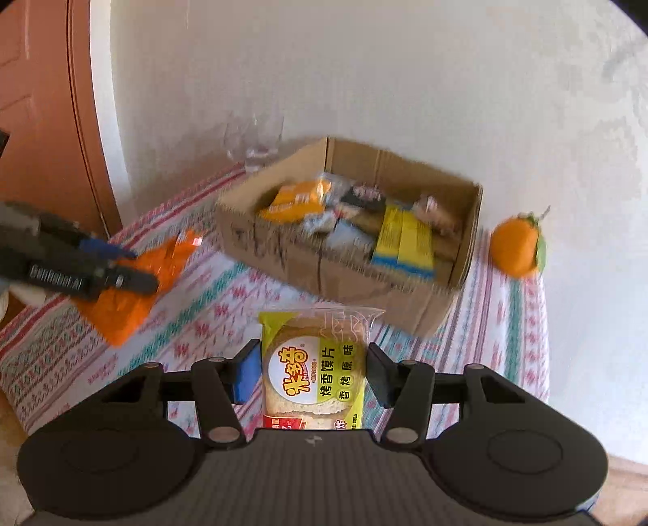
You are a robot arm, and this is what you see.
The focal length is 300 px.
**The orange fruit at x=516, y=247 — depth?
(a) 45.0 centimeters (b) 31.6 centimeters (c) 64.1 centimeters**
b

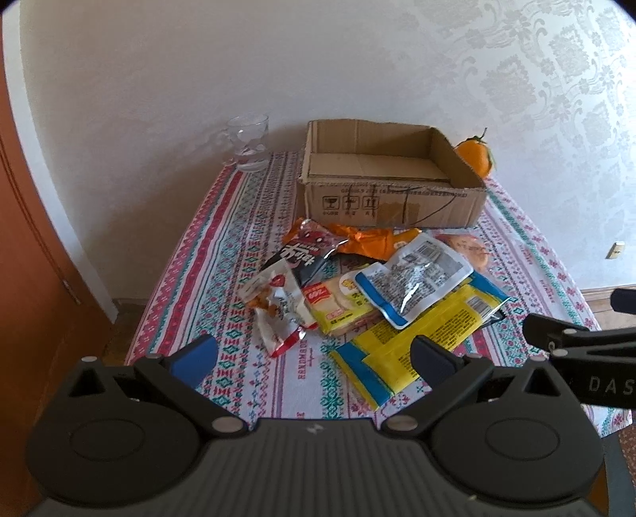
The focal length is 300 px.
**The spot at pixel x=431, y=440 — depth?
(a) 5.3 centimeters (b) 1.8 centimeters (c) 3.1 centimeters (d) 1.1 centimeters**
a

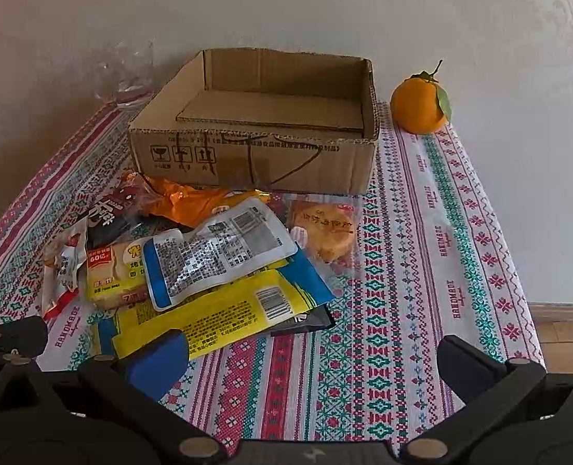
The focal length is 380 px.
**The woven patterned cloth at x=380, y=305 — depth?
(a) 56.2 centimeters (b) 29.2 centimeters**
b

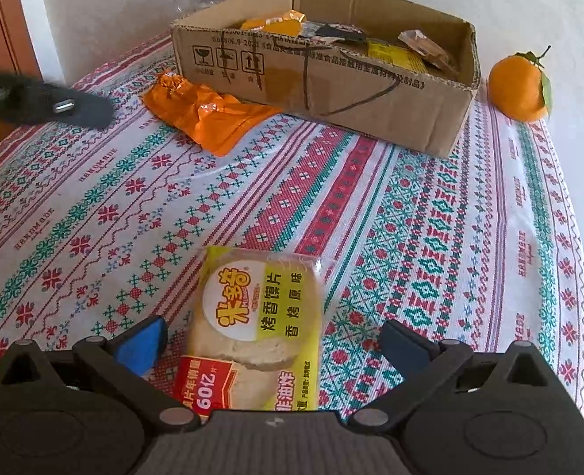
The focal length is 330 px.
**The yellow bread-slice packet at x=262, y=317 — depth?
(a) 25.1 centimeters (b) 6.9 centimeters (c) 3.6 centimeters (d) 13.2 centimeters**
d

